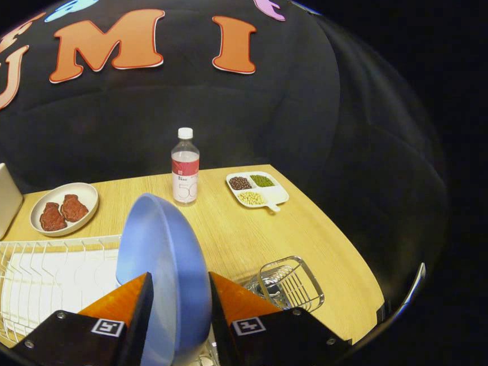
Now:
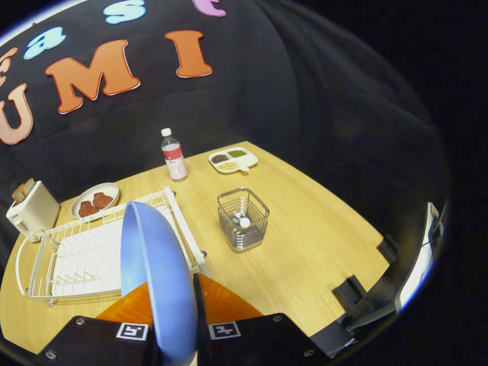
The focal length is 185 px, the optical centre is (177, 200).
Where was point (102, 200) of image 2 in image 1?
[73, 209]
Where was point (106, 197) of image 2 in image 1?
[79, 205]
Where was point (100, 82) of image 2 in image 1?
[111, 51]
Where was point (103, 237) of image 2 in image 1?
[63, 272]
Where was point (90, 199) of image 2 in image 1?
[59, 202]
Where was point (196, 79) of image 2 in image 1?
[234, 75]
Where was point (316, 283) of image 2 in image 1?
out of view
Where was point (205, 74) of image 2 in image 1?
[246, 72]
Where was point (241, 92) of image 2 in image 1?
[280, 104]
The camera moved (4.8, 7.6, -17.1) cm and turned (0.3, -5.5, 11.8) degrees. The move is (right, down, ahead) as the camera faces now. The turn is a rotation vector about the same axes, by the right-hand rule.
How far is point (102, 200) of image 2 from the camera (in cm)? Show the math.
Same point in image 1: (73, 209)
Lens distortion: too large to triangulate
Depth: about 58.8 cm
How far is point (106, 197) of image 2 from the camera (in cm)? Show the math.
Same point in image 1: (79, 205)
Lens distortion: too large to triangulate
Depth: about 59.7 cm
